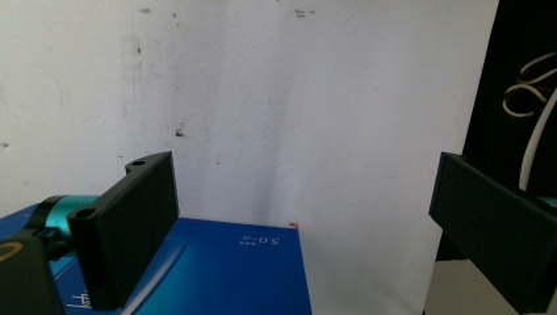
Query: What's the 3D distance the box located at [217, 269] to the point at [192, 172]?
(A) 97 mm
(B) 55 mm
(C) 172 mm
(D) 304 mm
Result: A
Query: What's the 3D distance the point at [530, 150] to the point at [507, 285]?
(A) 535 mm
(B) 377 mm
(C) 1075 mm
(D) 758 mm
Result: B
Query: What's the 3D distance the point at [158, 70] to the point at [481, 100]?
(A) 377 mm
(B) 235 mm
(C) 605 mm
Result: A
Query: What's the 3D distance the point at [385, 97] to the point at [260, 282]?
(A) 273 mm
(B) 607 mm
(C) 407 mm
(D) 183 mm
Result: D
Query: The box located at [217, 269] is less than 320 mm from camera, true?
(A) No
(B) Yes
Result: B
Query: I'm trying to tell which is farther from the camera, the point at [507, 285] or the point at [385, 97].
(A) the point at [385, 97]
(B) the point at [507, 285]
Result: A
